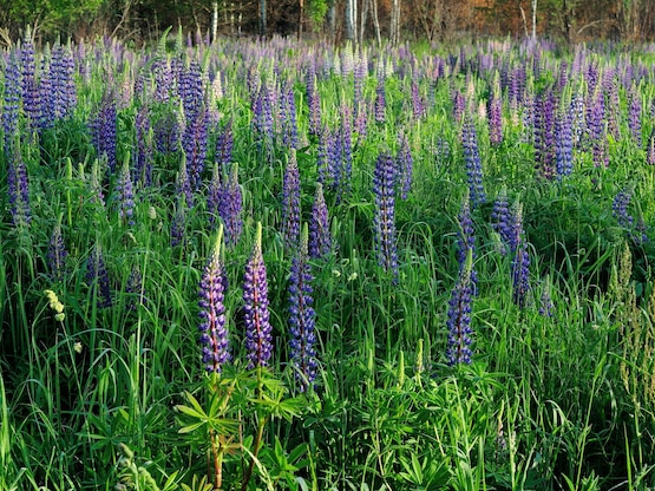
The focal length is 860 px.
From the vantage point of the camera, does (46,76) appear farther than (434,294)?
Yes

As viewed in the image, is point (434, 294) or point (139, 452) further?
point (434, 294)

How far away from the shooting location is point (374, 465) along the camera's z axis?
2676mm

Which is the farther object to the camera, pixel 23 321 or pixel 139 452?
pixel 23 321

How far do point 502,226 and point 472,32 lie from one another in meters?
22.5

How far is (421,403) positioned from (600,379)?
0.76 meters

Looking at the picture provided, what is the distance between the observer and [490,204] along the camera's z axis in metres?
4.92

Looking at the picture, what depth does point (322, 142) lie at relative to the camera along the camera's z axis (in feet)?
16.2

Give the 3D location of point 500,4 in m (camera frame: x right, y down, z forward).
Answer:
(7.17, -9.97, 35.79)

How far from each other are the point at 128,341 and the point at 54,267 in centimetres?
54

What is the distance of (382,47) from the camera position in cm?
1420

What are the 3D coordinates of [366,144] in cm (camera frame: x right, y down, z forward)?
(26, -67, 572)

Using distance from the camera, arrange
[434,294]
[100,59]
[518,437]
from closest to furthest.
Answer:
[518,437]
[434,294]
[100,59]

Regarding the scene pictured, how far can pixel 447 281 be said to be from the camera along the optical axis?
4016 millimetres

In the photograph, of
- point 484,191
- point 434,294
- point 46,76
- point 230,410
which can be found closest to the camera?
point 230,410

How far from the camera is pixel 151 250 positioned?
3.62 m

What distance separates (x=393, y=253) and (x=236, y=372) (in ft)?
4.86

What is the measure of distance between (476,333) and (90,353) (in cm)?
146

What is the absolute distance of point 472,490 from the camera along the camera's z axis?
245cm

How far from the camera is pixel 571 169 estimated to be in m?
5.36

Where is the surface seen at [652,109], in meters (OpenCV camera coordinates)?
(2.76, -1.16, 7.38)

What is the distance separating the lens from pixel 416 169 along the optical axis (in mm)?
5243

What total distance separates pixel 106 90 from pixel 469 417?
12.5ft
